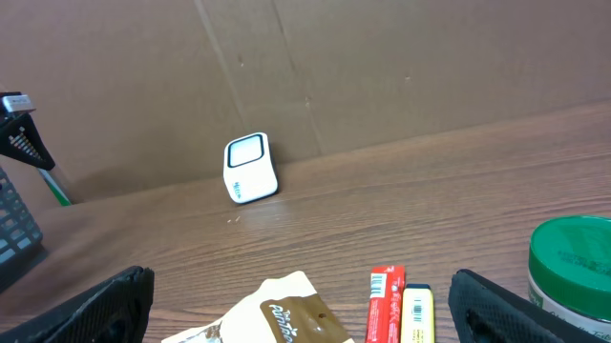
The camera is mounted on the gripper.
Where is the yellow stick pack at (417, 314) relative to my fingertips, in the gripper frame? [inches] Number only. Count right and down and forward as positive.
3.7, 5.7, 4.4
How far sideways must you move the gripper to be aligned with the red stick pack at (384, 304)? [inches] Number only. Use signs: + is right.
2.8
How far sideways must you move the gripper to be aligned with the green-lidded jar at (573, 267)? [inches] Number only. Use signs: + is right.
6.1
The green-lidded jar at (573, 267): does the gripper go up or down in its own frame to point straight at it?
down
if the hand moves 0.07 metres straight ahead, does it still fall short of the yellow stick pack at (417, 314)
Yes.
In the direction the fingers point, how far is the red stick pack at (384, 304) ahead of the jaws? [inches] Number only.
5.2
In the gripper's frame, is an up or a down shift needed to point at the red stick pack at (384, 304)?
down
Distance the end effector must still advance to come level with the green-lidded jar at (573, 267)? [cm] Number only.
6.5
